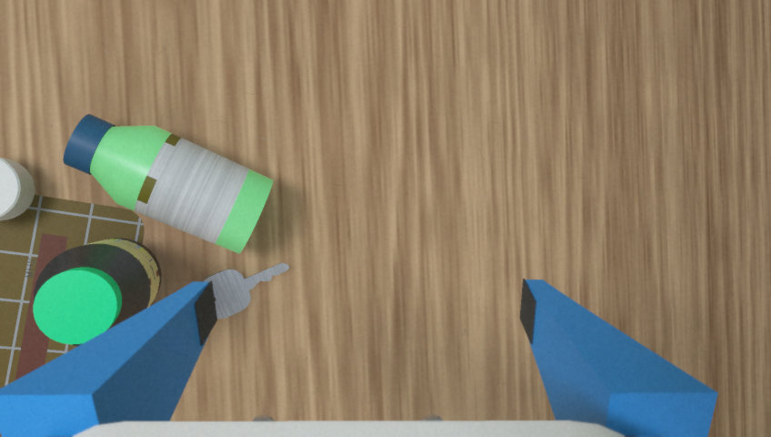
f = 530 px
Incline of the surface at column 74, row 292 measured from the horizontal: 0°
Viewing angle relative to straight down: 18°
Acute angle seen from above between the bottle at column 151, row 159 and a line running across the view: 24°
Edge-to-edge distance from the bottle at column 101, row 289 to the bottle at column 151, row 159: 17 mm
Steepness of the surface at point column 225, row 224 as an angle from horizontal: 28°
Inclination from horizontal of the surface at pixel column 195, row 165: 29°
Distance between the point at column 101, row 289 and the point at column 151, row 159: 83 mm
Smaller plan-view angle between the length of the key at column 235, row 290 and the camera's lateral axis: 22°
